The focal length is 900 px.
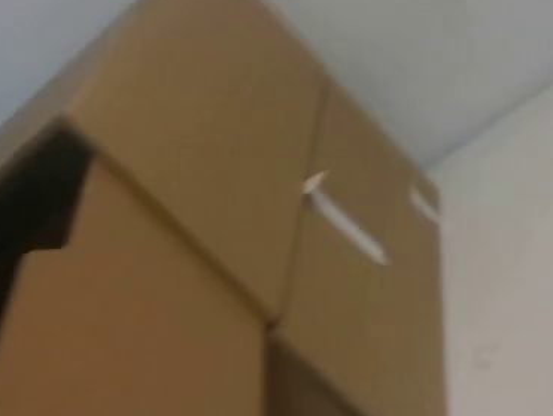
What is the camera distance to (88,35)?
2.466ft

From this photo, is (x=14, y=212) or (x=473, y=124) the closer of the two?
(x=14, y=212)

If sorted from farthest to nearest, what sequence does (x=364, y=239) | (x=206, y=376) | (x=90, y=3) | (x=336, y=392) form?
(x=90, y=3) → (x=364, y=239) → (x=336, y=392) → (x=206, y=376)

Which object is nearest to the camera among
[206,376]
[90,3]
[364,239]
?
[206,376]

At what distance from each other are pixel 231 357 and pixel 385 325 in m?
0.17

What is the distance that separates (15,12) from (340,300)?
1.307 feet

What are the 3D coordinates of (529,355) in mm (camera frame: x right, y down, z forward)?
(150, 88, 531)

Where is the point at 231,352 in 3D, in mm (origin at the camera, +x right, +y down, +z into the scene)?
(-20, 66, 406)

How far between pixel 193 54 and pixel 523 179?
30.3cm

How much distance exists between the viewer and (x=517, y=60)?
77.0 cm

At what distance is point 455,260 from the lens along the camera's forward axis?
26.96 inches

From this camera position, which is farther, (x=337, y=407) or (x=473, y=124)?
(x=473, y=124)

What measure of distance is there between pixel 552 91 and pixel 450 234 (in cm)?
17.2

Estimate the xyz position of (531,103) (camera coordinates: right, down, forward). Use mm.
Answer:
(226, -93, 799)

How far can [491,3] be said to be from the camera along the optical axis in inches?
29.10

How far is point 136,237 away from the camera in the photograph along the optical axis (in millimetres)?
394

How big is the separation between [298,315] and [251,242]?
0.05 m

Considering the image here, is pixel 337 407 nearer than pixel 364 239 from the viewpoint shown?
Yes

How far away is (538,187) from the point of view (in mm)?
678

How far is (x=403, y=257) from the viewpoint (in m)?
0.63

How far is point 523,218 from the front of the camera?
65.8 cm

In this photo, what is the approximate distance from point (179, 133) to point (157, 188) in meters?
0.06

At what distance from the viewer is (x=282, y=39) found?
66.4 centimetres
